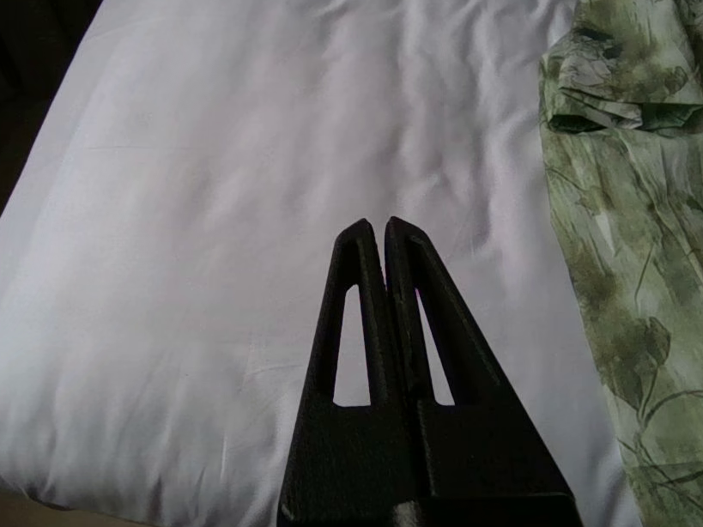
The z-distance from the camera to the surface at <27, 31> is 135 cm.
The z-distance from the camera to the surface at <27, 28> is 135 cm.
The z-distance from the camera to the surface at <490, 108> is 45 cm.
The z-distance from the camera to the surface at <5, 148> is 135 cm.
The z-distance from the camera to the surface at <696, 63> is 43 cm.
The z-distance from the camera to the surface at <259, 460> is 28 cm.
